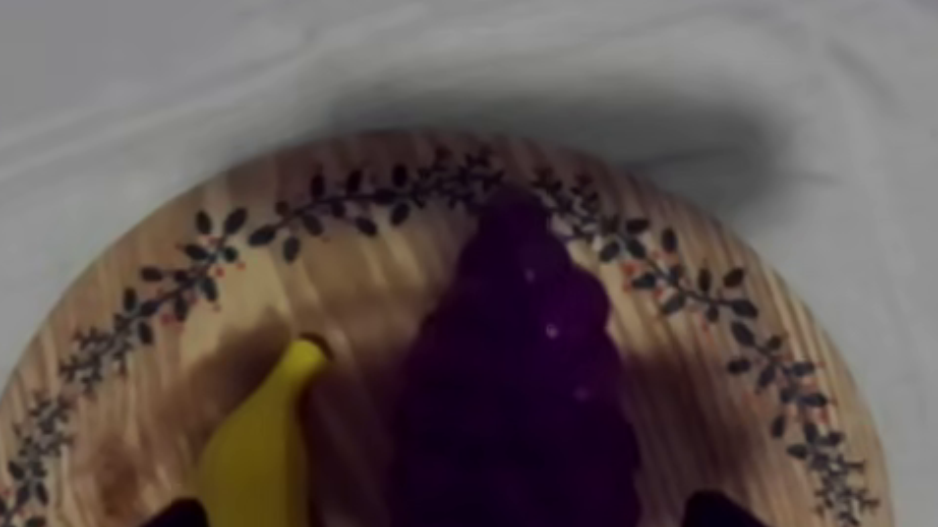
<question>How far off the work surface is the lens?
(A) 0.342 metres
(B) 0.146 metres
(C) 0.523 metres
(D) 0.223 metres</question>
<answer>D</answer>
